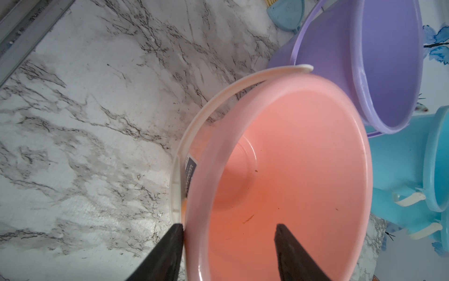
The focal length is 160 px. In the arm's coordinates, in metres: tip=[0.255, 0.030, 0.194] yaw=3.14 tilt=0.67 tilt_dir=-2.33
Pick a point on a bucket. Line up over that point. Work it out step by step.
Bucket: pixel (360, 43)
Spot straight below the gripper: (173, 176)
Offset right in the image ≈ 0.156 m
Offset up in the image ≈ 0.146 m
Image right, in the arm's axes = (cos(yaw), sin(yaw)) = (cos(3.14), sin(3.14)) = (-1.000, 0.002)
Image up, in the arm's axes = (-sin(yaw), cos(yaw)) = (-0.002, -1.000)
Move = offset right × image right + offset up × image up = 0.156 × (-1.000, 0.002) + 0.146 × (-0.002, -1.000) = (-0.156, -0.146) m
Target = tip + move = (0.255, 0.030) + (-0.156, -0.146) = (0.099, -0.116) m
Length of the move = √((-0.156)² + (-0.146)²) = 0.214 m
Lined up before the move (within 0.02 m)? 0.214 ≥ 0.02, so no
